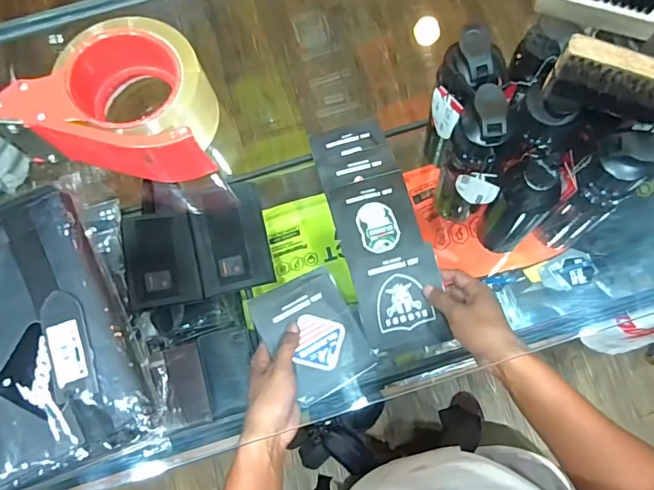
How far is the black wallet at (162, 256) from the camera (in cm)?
62.7
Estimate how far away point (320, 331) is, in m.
0.575
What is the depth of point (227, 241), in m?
0.635
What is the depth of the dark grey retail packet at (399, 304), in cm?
60.0
